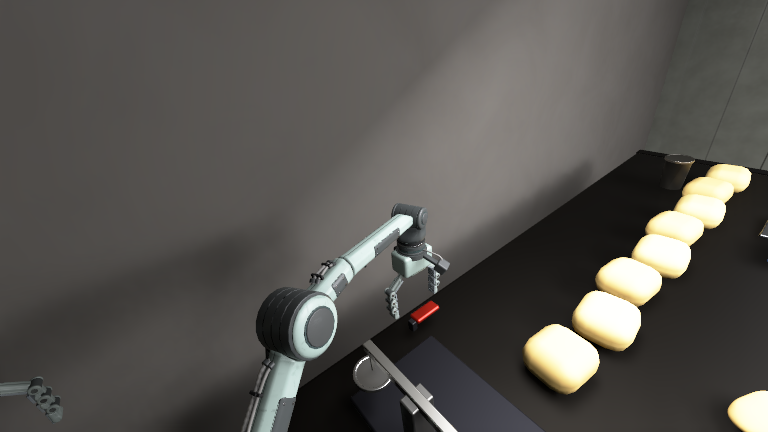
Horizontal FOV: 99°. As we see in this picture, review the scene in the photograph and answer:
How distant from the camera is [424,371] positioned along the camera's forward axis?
78.2cm

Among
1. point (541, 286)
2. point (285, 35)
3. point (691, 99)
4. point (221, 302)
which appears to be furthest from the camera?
point (691, 99)

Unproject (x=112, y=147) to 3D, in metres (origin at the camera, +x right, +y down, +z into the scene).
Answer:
(-0.521, -0.132, 0.633)

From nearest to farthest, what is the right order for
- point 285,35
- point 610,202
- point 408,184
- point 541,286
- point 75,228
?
point 75,228, point 285,35, point 541,286, point 408,184, point 610,202

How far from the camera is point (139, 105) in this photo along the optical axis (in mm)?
637

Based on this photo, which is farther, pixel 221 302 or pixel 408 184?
pixel 408 184

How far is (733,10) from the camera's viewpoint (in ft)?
7.574

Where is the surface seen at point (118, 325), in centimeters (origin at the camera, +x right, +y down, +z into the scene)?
(-60.0, 24.7, 74.5)

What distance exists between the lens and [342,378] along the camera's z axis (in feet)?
2.655

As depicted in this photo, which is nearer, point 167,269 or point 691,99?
point 167,269

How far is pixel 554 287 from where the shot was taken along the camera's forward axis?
39.13 inches

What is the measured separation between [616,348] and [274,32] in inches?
41.79

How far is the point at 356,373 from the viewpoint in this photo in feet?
2.248

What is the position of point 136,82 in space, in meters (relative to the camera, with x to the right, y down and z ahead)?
(-0.467, -0.252, 0.623)

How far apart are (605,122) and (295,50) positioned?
6.576 ft

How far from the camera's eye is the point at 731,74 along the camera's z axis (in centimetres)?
243.1

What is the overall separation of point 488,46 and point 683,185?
107.0cm

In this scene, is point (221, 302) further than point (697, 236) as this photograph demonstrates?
No

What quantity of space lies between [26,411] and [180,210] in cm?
51.7

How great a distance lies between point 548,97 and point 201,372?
1.714m

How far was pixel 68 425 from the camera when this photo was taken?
752mm

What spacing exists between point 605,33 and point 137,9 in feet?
6.401

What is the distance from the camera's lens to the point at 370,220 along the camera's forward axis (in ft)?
3.629
